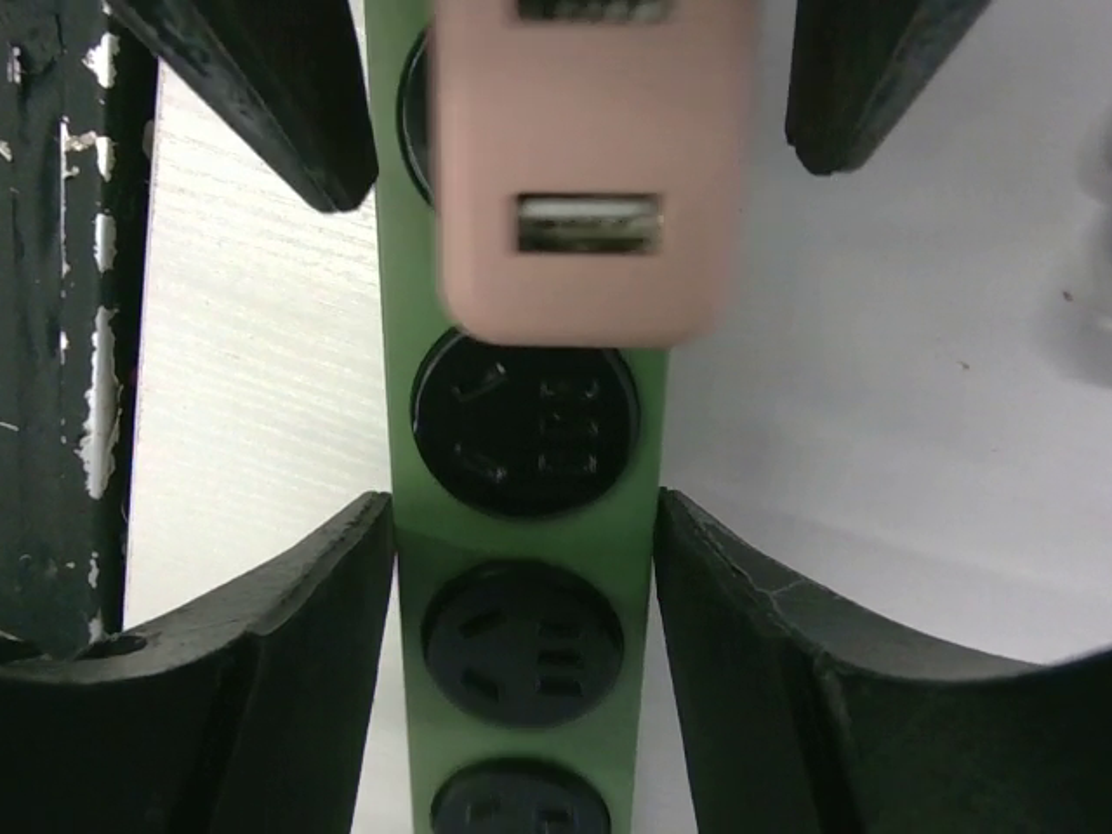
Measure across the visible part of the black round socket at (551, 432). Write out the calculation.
Real span ≈ 3.6 cm
Opposite edges: (413, 416), (635, 442)
Apparent span = √((635 − 413)² + (442 − 416)²) = 224 px
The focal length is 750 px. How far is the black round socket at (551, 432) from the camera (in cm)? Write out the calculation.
Depth = focal length × real span / apparent span = 750 × 3.6 / 224 = 12.1 cm
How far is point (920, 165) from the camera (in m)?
0.130
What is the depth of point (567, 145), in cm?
6.3
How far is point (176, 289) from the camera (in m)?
0.154
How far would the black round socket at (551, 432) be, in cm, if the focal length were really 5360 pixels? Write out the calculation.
Depth = focal length × real span / apparent span = 5360 × 3.6 / 224 = 86.1 cm
